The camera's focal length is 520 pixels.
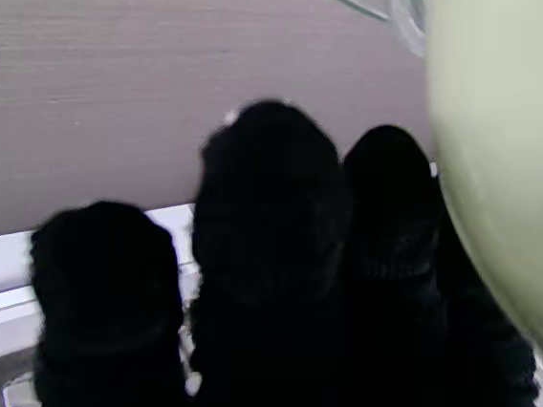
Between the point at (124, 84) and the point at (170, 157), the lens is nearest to the point at (124, 84).
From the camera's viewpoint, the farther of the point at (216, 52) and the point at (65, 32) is the point at (216, 52).
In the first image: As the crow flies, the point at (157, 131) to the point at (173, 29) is 9.1 cm.
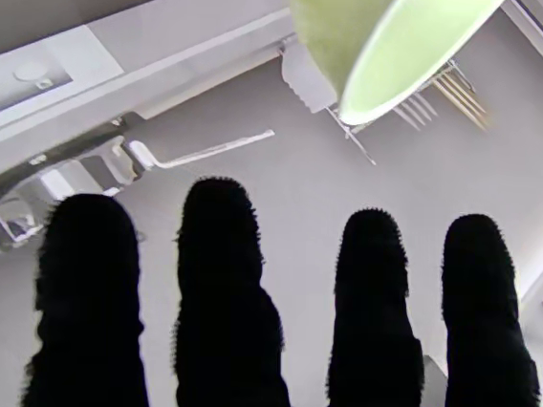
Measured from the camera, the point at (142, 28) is 51.4 cm away.
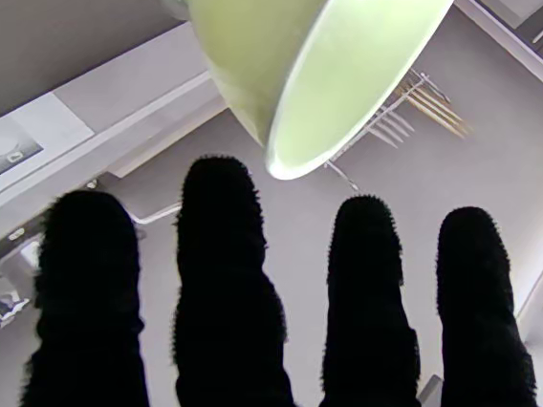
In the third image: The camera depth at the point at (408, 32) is 20.1 cm.
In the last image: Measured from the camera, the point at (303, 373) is 45.3 cm away.
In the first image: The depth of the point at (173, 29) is 27.9 cm.
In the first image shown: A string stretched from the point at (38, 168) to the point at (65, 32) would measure 11.6 cm.
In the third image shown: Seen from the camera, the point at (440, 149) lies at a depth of 60.7 cm.
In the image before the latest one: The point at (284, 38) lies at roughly 55.7 cm from the camera.
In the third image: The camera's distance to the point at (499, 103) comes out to 67.9 cm.
